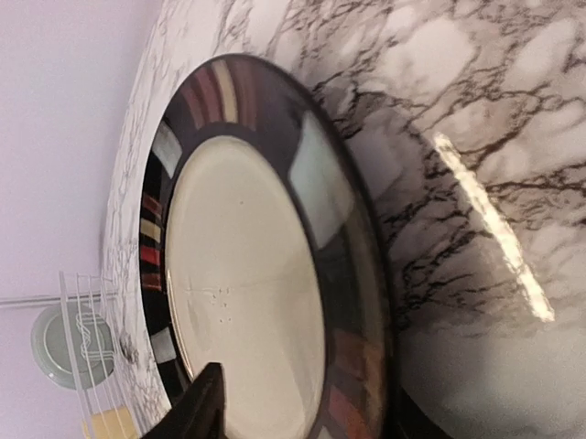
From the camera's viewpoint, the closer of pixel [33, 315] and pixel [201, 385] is pixel [201, 385].
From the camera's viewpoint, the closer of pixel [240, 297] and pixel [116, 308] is pixel [240, 297].
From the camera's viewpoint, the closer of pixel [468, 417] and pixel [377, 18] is pixel [468, 417].
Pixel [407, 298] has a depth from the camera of 0.09 m.
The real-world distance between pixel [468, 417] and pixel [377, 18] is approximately 0.13 m.
